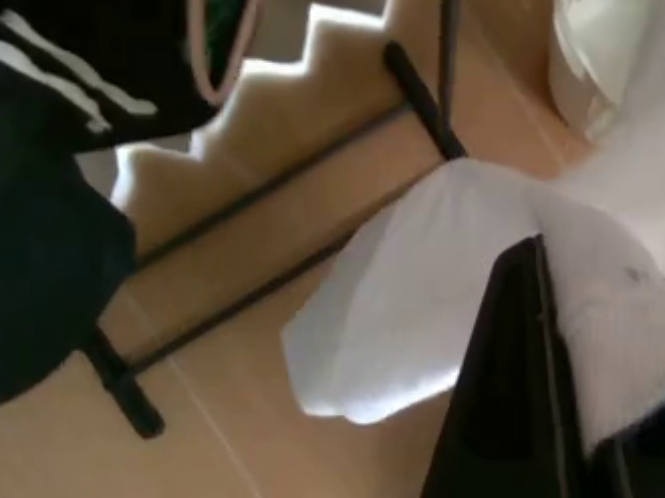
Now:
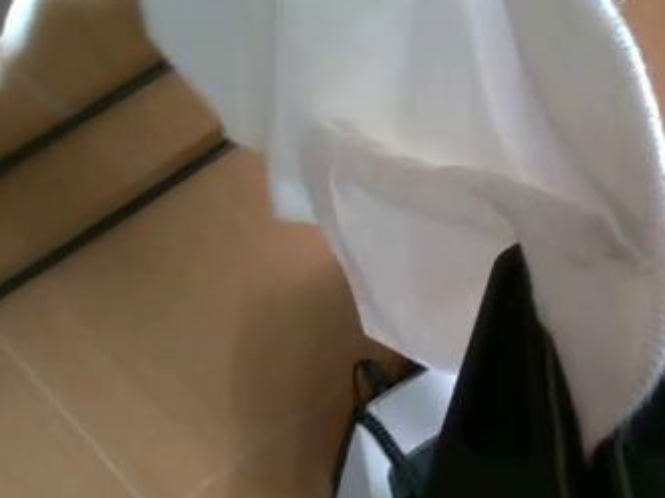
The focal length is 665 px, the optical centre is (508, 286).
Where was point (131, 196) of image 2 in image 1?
[303, 258]
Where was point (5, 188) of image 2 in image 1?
[200, 247]
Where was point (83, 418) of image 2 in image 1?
[244, 456]
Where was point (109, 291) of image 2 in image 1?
[277, 342]
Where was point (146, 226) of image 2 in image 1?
[312, 285]
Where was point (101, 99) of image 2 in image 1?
[285, 173]
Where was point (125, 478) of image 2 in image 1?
out of view
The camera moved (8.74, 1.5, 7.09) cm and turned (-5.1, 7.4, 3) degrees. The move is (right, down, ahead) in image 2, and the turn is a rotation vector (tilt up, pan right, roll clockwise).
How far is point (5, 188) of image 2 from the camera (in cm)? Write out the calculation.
Match in image 1: (200, 247)
Lens distortion: too large to triangulate
Depth: about 107.9 cm
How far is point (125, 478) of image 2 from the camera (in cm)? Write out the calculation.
Match in image 1: out of view, so can't triangulate
Depth: about 114.5 cm
